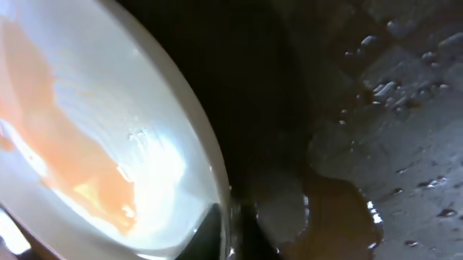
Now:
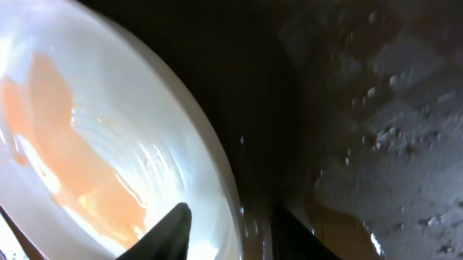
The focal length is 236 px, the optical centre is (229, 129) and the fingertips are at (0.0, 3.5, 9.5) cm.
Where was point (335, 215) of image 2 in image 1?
[329, 183]
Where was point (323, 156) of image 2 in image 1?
[315, 118]
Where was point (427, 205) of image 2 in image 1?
[427, 166]
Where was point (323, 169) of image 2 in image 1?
[316, 132]
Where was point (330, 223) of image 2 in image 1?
[325, 192]
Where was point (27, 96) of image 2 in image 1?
[5, 72]
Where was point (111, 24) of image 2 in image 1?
out of view
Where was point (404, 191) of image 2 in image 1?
[403, 153]
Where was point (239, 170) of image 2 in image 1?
[228, 138]
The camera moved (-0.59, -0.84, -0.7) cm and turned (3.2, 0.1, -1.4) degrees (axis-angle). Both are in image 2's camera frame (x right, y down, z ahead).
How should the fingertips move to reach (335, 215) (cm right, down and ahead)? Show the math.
In image 1: (329, 183)
Lens distortion: small
Without the rotation = (329, 183) rotated by (-3.2, -0.1, 1.4) degrees = (328, 199)
Parallax in y = 199 - 215 = -16 px
Pixels from centre = 199 - 129 = 70 px
Depth = (focal length · move down - pixels from centre · move ahead) / parallax = (236 · (-0.84) - 70 · (-0.7)) / (-16) = (-198.24 - (-49)) / (-16) = -149.24 / (-16) = 9.3 cm
Right of the camera = (x - centre x) · depth / focal length = (335 - 229) · 9.3 / 236 = 4.2 cm
Down from the camera = (y - centre y) · depth / focal length = (215 - 129) · 9.3 / 236 = 3.4 cm
Offset = (right, down, depth) - fingertips = (4.2, 3.4, 9.3) - (0.0, 3.5, 9.5) = (4.2, -0.1, -0.2) cm
If I closed now, would that point be between the fingertips? maybe
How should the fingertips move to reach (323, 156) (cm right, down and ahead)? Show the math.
In image 1: (315, 118)
Lens distortion: small
Without the rotation = (315, 118) rotated by (-3.2, -0.1, 1.4) degrees = (315, 133)
Parallax in y = 133 - 156 = -23 px
Pixels from centre = 133 - 129 = 4 px
Depth = (focal length · move down - pixels from centre · move ahead) / parallax = (236 · (-0.84) - 4 · (-0.7)) / (-23) = (-198.24 - (-2.8)) / (-23) = -195.44 / (-23) = 8.5 cm
Right of the camera = (x - centre x) · depth / focal length = (323 - 229) · 8.5 / 236 = 3.4 cm
Down from the camera = (y - centre y) · depth / focal length = (156 - 129) · 8.5 / 236 = 1.0 cm
Offset = (right, down, depth) - fingertips = (3.4, 1.0, 8.5) - (0.0, 3.5, 9.5) = (3.4, -2.5, -1.0) cm
If I closed now, would that point be between the fingertips? no
